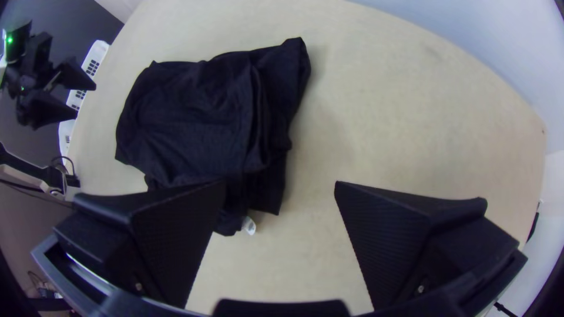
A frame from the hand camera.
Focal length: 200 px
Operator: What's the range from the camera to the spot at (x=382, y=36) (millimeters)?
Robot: Approx. 224 millimetres.
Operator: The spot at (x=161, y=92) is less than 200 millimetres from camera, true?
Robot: Nope.
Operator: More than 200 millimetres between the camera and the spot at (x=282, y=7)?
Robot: Yep.
